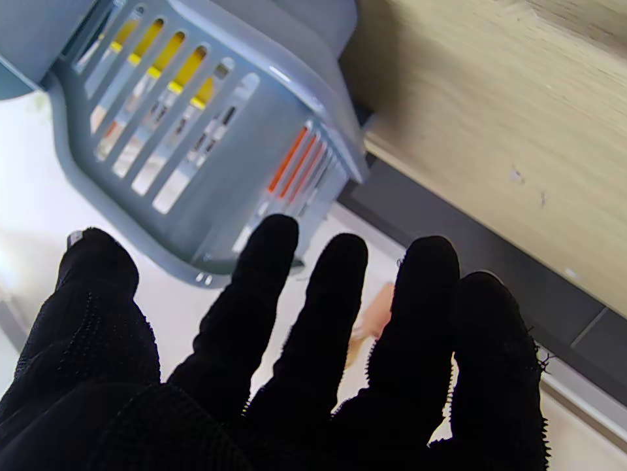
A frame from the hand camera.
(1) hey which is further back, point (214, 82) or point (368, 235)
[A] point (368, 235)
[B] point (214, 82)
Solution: [A]
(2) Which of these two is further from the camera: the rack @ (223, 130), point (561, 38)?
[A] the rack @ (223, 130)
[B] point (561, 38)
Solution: [A]
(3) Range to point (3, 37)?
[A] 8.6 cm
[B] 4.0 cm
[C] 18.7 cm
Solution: [C]
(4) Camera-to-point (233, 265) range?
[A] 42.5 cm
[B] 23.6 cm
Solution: [B]
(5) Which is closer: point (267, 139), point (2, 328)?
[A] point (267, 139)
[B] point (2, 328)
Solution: [A]
